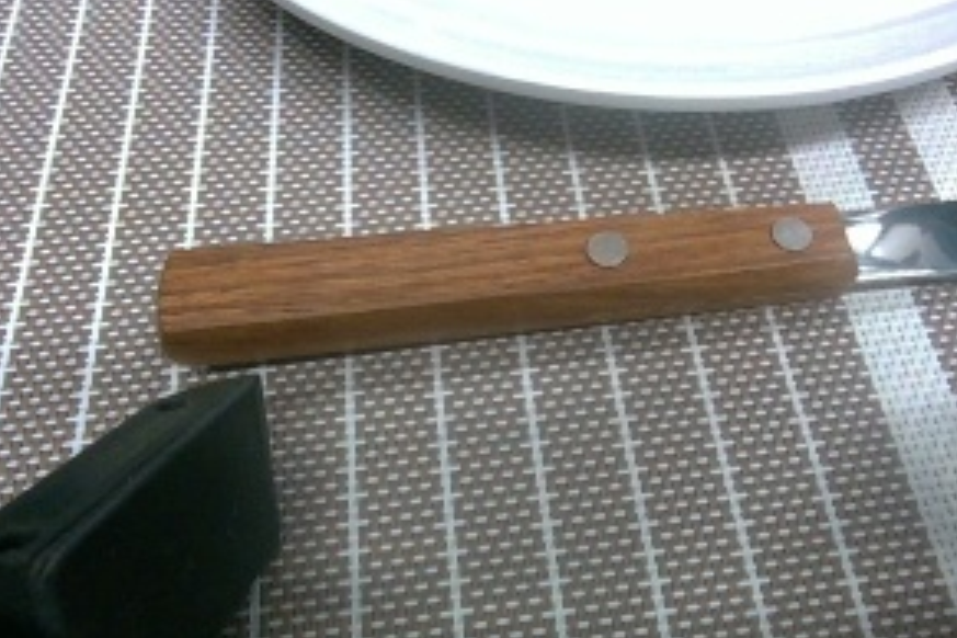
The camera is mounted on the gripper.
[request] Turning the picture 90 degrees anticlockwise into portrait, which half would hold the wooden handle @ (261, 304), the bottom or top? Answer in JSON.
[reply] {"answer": "bottom"}
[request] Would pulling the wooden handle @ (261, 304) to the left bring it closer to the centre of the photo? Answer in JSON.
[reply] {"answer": "no"}
